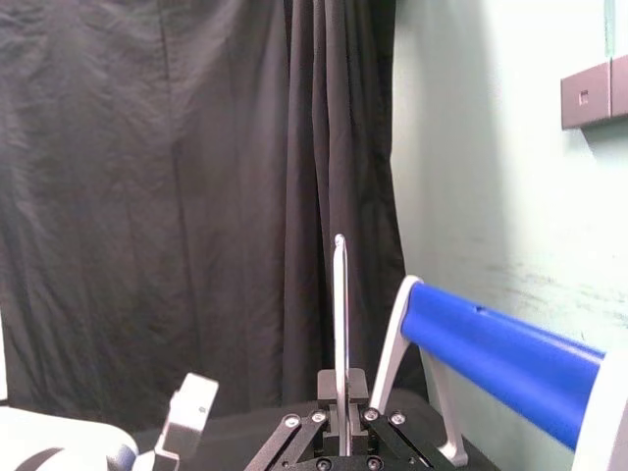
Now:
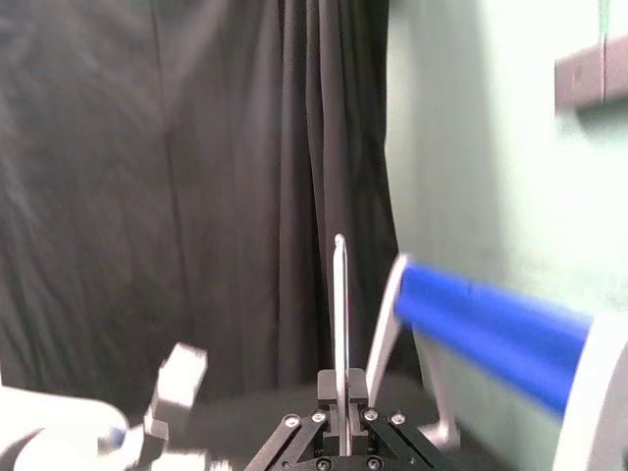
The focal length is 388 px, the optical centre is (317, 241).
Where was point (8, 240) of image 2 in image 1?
[16, 251]
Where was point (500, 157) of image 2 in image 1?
[506, 172]
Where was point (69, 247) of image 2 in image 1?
[76, 258]
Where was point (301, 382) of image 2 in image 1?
[306, 395]
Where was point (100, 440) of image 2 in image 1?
[109, 460]
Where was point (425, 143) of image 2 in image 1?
[430, 156]
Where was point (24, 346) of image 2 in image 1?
[30, 357]
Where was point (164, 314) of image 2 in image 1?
[169, 325]
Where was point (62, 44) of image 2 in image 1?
[72, 59]
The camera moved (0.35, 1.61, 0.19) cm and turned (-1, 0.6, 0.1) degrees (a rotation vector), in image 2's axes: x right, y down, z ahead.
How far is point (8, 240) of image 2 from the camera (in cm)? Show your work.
Same point in image 1: (16, 251)
Lens distortion: small
Corrected for the turn = (16, 251) rotated by (1, -0.6, -0.1) degrees = (10, 245)
Shift in y = 245 - 240 = 5 px, too small to triangulate
Depth by eye ~ 124.4 cm
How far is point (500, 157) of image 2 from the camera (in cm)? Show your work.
Same point in image 1: (506, 172)
Lens distortion: small
Corrected for the turn = (506, 172) rotated by (1, -0.6, -0.1) degrees = (501, 165)
Shift in y = 165 - 157 = 8 px, too small to triangulate
Depth by eye ~ 83.4 cm
